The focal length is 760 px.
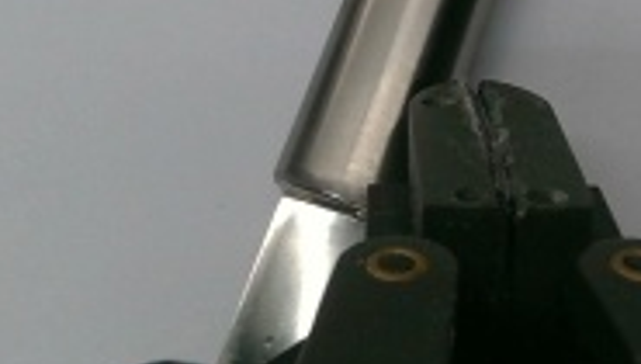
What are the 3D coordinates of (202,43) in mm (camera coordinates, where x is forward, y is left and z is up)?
(140, 21, 26)

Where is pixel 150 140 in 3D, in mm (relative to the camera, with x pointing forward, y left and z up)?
(139, 30, 8)

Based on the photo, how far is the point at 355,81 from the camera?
0.313 feet

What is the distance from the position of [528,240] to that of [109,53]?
3.86 inches

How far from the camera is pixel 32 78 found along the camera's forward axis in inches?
5.93

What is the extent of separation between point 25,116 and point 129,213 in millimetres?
31

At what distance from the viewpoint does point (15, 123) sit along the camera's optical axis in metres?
0.149

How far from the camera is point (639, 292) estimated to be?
67 millimetres

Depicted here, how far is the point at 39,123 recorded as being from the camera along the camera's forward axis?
147 mm

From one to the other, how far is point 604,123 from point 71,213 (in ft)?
0.304

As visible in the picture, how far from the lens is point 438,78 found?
0.313ft

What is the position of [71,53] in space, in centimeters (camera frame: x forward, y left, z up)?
(14.9, 4.7, 2.5)

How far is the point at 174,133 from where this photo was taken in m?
0.137

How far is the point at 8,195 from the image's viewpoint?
14.5cm

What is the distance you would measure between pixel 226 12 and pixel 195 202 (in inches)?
1.40

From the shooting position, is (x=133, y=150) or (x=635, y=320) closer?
(x=635, y=320)

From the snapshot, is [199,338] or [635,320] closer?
[635,320]

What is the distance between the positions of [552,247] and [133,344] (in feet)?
0.259

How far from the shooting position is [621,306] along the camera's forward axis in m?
0.065
